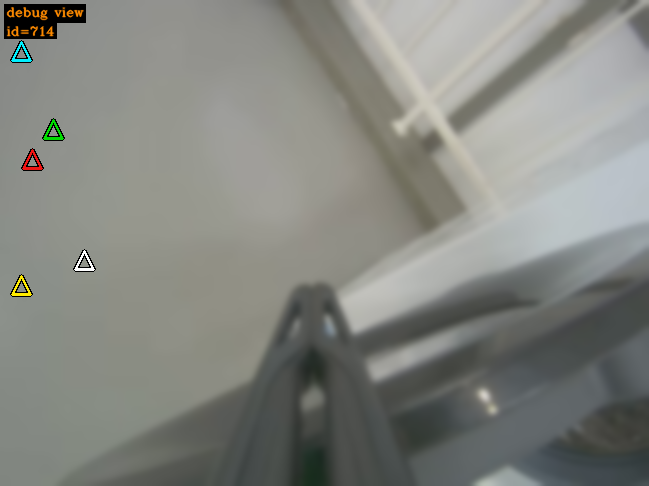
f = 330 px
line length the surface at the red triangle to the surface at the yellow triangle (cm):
23
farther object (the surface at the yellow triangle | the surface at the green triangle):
surface at the green triangle
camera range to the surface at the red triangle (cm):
56
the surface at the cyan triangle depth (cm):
60
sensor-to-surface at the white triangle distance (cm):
57
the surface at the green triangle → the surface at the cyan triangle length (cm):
17
